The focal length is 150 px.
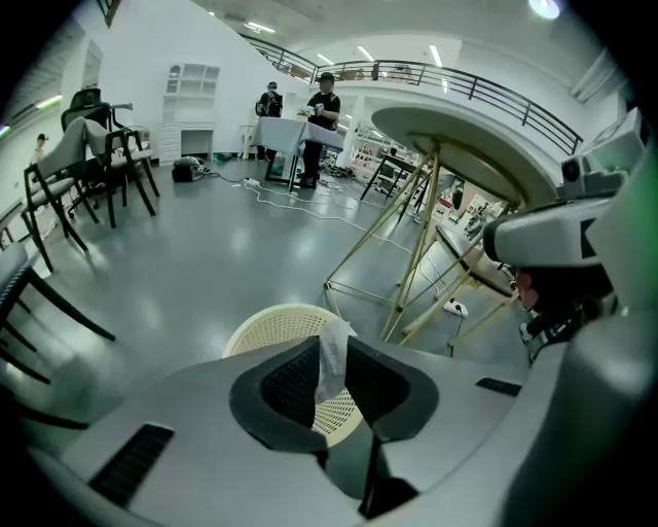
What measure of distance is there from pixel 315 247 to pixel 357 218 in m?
0.843

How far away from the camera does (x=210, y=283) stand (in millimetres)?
609

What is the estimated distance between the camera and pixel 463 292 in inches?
45.17

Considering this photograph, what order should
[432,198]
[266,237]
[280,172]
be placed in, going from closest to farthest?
1. [432,198]
2. [266,237]
3. [280,172]

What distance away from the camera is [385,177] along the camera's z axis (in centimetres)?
411.6

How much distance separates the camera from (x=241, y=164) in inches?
98.55

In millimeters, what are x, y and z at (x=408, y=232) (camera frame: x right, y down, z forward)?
(1053, -341, 1892)

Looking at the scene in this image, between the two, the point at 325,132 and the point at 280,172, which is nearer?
the point at 325,132

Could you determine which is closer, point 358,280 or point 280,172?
point 358,280

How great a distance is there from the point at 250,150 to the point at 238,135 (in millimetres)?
488

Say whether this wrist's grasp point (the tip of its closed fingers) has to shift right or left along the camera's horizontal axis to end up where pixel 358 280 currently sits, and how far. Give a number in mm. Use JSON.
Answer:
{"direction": "right", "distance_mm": 170}

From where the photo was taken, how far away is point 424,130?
0.220 metres

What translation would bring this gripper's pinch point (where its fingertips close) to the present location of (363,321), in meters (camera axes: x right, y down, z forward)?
(0.157, 0.243, 0.578)

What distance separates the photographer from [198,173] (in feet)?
4.759

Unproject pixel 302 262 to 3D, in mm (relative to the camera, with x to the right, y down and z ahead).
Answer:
(-144, 27, 884)

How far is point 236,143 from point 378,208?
3.625 meters

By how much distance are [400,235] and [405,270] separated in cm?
70.1

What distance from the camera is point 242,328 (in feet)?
0.891

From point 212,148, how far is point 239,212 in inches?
106.22

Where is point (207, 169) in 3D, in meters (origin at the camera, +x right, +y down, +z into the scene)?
(-1.705, -1.256, 1.701)

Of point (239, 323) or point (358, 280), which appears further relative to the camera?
point (358, 280)

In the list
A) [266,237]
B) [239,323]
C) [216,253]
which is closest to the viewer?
[239,323]

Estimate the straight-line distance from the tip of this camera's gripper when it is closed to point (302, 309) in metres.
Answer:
0.261

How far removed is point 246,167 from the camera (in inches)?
92.29

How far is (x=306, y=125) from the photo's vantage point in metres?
1.165

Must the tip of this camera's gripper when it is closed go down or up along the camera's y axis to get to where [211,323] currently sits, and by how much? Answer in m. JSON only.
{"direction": "down", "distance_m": 0.195}

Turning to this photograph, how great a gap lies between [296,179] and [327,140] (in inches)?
35.94
